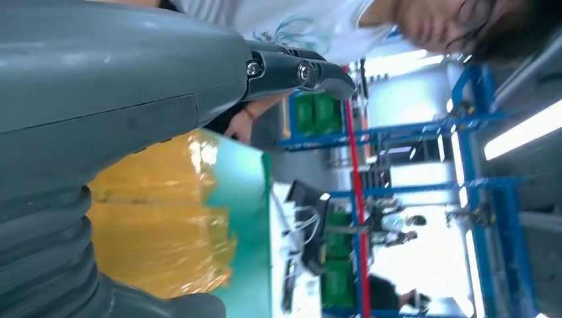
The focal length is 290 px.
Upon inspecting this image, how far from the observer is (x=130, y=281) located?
38.0 centimetres
